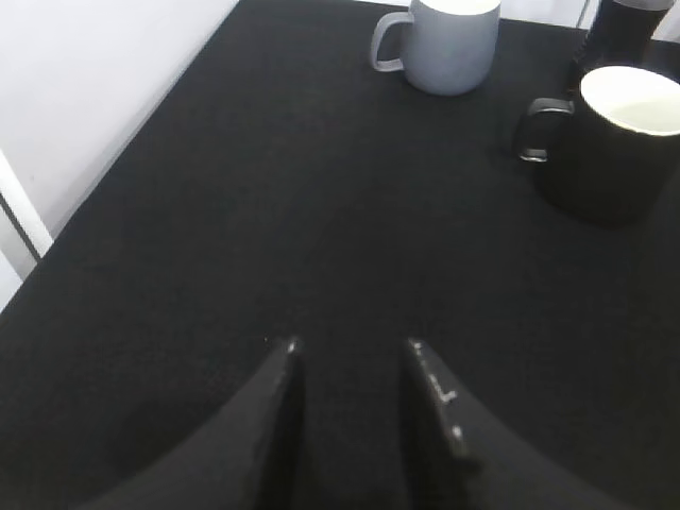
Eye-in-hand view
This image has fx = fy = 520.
Input: Between the point at (655,304) and the point at (217,393), what's closest to the camera?
Output: point at (217,393)
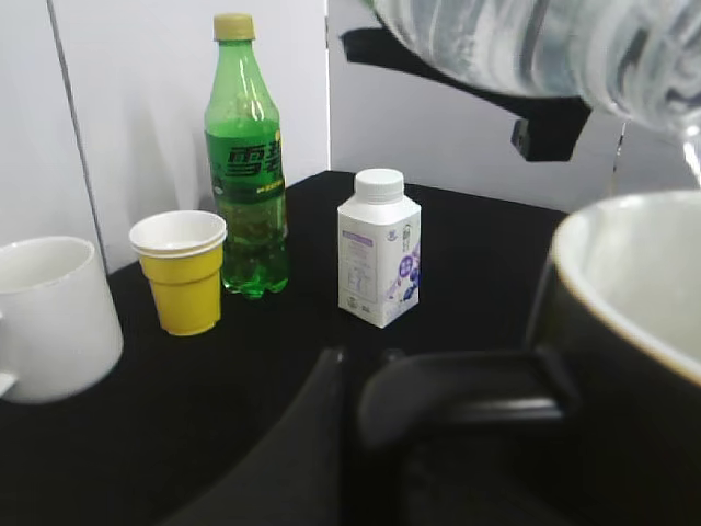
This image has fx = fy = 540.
Input: Between the point at (382,122) and the point at (217,458), what's closest to the camera?
Output: point at (217,458)
